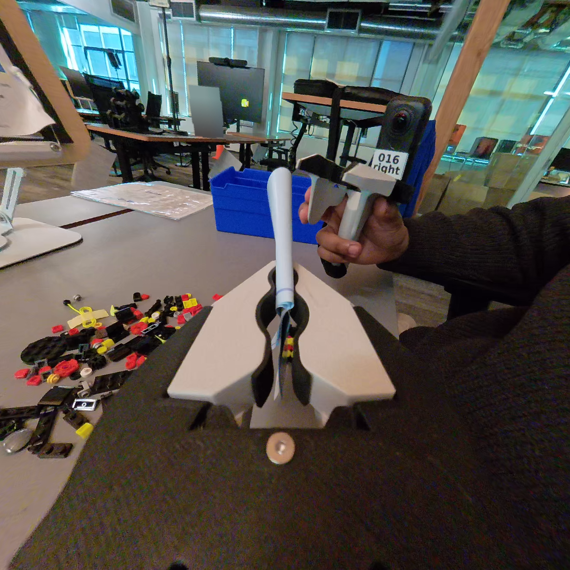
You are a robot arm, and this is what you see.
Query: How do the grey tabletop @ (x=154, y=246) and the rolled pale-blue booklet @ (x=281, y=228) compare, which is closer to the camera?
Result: Pretty sure it's the rolled pale-blue booklet.
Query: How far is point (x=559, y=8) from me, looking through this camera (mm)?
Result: I'd estimate 3424 millimeters.
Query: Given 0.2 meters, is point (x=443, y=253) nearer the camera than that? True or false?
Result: False
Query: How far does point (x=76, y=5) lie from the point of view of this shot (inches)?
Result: It's about 186.4 inches away.
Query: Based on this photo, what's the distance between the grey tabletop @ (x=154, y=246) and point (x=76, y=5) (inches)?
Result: Estimated: 314.3 inches.
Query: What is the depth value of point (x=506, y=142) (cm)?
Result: Estimated at 394.5 centimeters.
